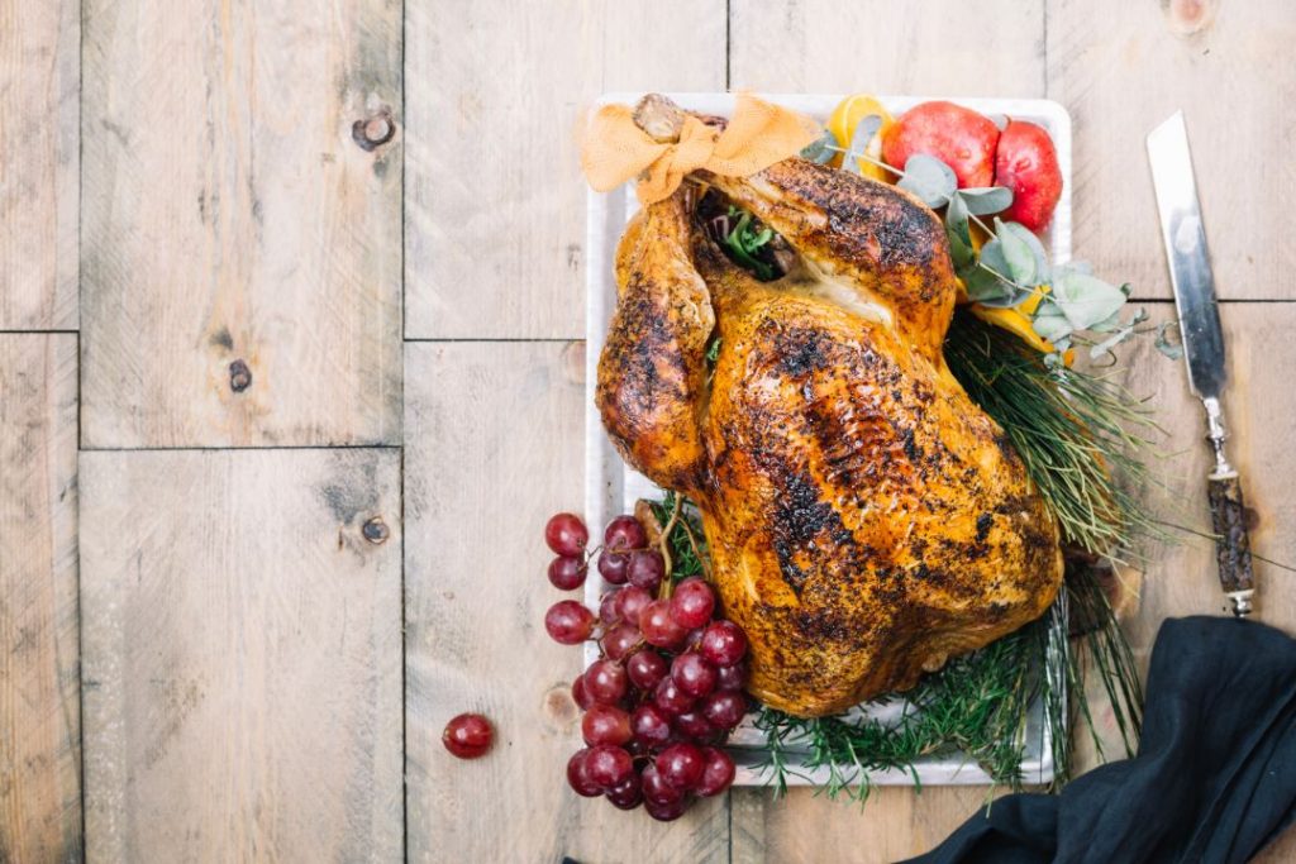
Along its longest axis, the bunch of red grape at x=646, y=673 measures 16.1 cm.
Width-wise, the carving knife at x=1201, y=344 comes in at 2.1 cm.
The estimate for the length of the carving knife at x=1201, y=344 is 29.6 cm.
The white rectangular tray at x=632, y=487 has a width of 29.0 cm.
